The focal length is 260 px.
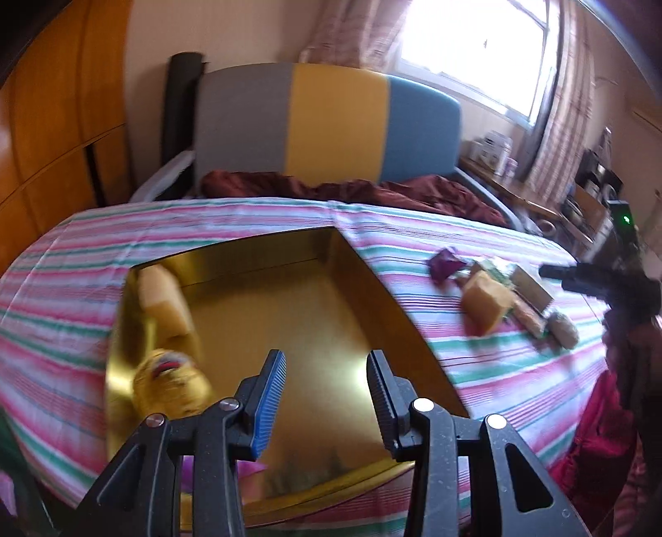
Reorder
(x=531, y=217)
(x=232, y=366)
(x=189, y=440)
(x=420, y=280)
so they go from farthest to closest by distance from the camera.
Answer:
(x=531, y=217)
(x=420, y=280)
(x=232, y=366)
(x=189, y=440)

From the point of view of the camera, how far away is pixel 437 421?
6.3 centimetres

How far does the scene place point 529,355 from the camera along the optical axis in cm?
26.8

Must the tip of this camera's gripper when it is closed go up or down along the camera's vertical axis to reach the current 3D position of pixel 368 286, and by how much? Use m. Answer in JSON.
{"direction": "up", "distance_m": 0.037}

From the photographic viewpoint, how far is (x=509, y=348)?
0.903 ft

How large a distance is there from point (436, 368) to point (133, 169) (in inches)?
60.84

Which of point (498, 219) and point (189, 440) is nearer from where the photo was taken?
point (189, 440)

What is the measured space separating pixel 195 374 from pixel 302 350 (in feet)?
0.365

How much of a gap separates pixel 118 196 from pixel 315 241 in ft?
3.915

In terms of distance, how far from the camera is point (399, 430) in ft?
0.217

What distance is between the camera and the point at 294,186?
1.785 feet

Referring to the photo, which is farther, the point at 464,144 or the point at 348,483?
the point at 464,144

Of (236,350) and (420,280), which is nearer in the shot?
(236,350)

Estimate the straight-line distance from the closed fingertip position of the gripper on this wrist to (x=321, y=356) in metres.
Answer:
0.123

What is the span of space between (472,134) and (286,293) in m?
1.541

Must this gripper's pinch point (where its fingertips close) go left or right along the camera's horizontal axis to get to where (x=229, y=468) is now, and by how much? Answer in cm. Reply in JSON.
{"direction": "left", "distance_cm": 2.3}

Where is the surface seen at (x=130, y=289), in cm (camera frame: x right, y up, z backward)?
(-22.4, -0.1, -23.1)

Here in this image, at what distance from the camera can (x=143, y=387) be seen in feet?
0.503

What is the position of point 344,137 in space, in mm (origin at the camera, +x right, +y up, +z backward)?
(73, 576, -846)

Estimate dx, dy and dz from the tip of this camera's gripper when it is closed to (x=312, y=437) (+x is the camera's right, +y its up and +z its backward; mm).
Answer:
(-11, -92, -59)

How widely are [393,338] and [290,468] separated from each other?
0.161 metres

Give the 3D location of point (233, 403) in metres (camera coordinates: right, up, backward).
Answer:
(-0.030, -0.037, -0.073)

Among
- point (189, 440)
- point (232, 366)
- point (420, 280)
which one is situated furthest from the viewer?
point (420, 280)

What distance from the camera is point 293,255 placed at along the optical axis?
1.081ft

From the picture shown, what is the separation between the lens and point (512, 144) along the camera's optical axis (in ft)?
3.763

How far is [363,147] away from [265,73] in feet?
1.619

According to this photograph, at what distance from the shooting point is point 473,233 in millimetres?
503
